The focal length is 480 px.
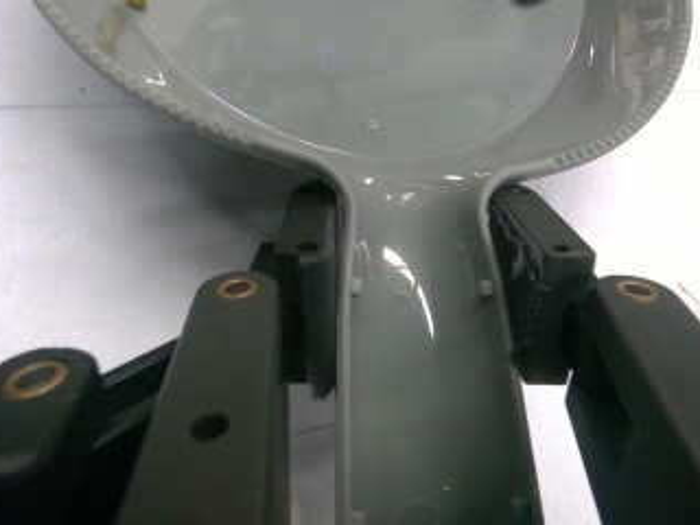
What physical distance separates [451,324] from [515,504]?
0.029m

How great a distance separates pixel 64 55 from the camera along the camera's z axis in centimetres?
13.2

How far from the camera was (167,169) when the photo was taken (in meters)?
0.126

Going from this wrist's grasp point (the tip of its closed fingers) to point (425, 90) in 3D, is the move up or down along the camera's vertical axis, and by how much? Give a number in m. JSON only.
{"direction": "up", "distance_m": 0.038}

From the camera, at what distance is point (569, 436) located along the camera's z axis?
120 mm

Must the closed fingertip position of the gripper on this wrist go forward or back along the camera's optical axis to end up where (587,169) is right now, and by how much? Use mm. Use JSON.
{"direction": "forward", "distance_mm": 50}

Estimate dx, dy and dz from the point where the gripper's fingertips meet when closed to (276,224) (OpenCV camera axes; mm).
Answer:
(-30, -6, 20)

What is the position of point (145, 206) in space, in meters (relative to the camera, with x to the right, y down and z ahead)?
(-0.050, -0.014, 0.120)

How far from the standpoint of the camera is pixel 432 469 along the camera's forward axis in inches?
2.79

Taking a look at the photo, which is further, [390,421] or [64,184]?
[64,184]

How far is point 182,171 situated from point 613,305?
0.347 feet

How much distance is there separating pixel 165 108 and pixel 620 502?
0.093 meters

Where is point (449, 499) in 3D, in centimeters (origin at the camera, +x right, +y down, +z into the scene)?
(1.5, 3.5, 6.9)

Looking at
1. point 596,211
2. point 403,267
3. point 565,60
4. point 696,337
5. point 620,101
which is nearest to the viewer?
point 696,337

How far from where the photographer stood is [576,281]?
0.072 metres

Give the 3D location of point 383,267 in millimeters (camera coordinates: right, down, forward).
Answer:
(6, 1, 88)

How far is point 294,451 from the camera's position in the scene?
4.14 inches

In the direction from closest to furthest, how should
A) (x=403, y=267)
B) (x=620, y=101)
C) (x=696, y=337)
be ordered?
(x=696, y=337), (x=403, y=267), (x=620, y=101)

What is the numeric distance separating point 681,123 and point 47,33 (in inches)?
8.42

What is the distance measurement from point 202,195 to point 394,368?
7.4 centimetres

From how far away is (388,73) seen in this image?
0.118 metres

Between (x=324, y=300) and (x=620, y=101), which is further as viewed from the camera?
(x=620, y=101)

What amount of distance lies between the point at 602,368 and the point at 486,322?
20mm

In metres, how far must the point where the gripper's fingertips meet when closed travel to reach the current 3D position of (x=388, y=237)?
0.017

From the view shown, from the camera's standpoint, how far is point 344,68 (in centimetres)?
11.6

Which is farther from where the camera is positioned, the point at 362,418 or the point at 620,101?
the point at 620,101

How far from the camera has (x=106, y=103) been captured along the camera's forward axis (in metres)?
0.129
